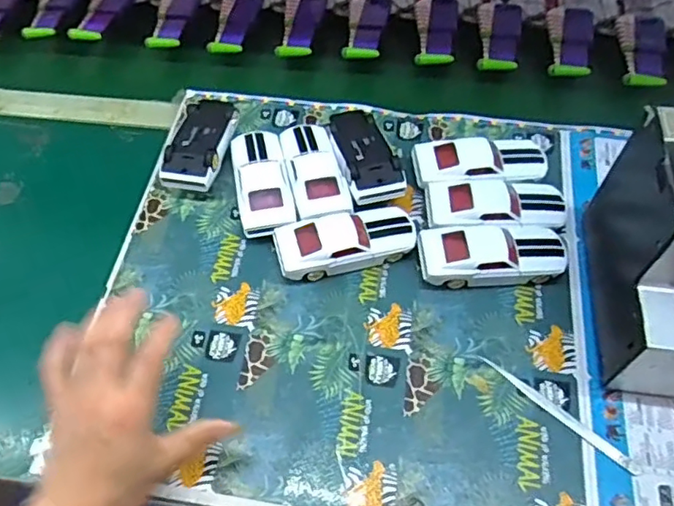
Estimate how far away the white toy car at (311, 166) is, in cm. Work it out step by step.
Endpoints: (303, 124), (326, 214)
Physical size: about 9.5 cm
Apparent size = sqrt((326 - 303)^2 + (214 - 124)^2) = 93 px
Focal length: about 570 px
Distance from the camera = focal length * physical size / apparent size = 570 * 9.5 / 93 = 58.2 cm
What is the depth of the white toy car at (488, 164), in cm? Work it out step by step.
Endpoints: (412, 164), (546, 156)
Physical size: about 13.5 cm
Apparent size = sqrt((546 - 412)^2 + (164 - 156)^2) = 134 px
Distance from the camera = focal length * physical size / apparent size = 570 * 13.5 / 134 = 57.4 cm
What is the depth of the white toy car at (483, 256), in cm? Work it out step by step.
Endpoints: (419, 260), (566, 251)
Physical size: about 13.5 cm
Apparent size = sqrt((566 - 419)^2 + (260 - 251)^2) = 147 px
Distance from the camera = focal length * physical size / apparent size = 570 * 13.5 / 147 = 52.3 cm
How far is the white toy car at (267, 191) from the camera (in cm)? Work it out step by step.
Endpoints: (246, 133), (270, 233)
Physical size: about 10.5 cm
Apparent size = sqrt((270 - 246)^2 + (233 - 133)^2) = 103 px
Distance from the camera = focal length * physical size / apparent size = 570 * 10.5 / 103 = 58.1 cm
